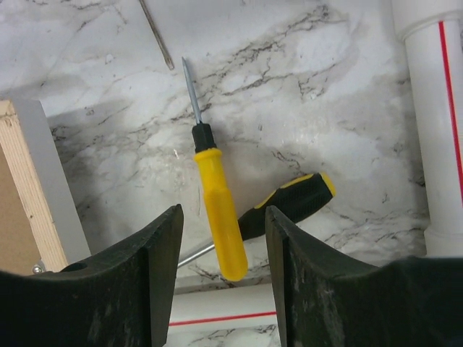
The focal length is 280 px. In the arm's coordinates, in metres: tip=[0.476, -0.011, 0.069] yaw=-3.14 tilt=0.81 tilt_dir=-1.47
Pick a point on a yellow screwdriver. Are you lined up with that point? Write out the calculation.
Yellow screwdriver: pixel (219, 202)
Spot straight below the gripper: (228, 205)
Error right in the image ≈ -0.006 m
Error up in the image ≈ 0.002 m
Image right, in the arm's axes = (cos(yaw), sin(yaw)) = (cos(-3.14), sin(-3.14)) = (-1.000, -0.002)
Image up, in the arm's axes = (-sin(yaw), cos(yaw)) = (0.002, -1.000)
Move = error right × image right + error up × image up = -0.006 × (-1.000, -0.002) + 0.002 × (0.002, -1.000) = (0.006, -0.002) m
Goal = tip + move = (0.476, -0.011) + (0.006, -0.002) = (0.482, -0.013) m
Length of the move = √(0.006² + (-0.002)²) = 0.006 m
Lined up (within 0.02 m)? 0.006 < 0.02, so yes
